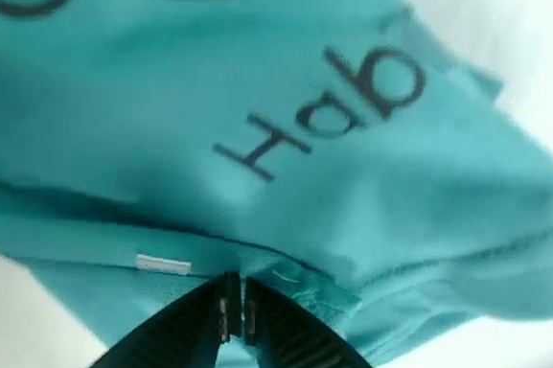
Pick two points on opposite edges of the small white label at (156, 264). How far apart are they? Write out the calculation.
Real size: about 1.8 cm
Endpoints: (135, 261), (190, 270)
Size in pixels = sqrt((190 - 135)^2 + (270 - 261)^2) = 56 px
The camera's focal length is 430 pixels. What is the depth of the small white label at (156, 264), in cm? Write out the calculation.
Depth = focal length * real size / size in pixels = 430 * 1.8 / 56 = 13.8 cm
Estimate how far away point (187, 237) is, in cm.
14.0
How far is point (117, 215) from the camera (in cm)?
13.9
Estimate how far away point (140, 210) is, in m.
0.138
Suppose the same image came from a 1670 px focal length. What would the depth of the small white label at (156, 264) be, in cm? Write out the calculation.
Depth = focal length * real size / size in pixels = 1670 * 1.8 / 56 = 53.7 cm
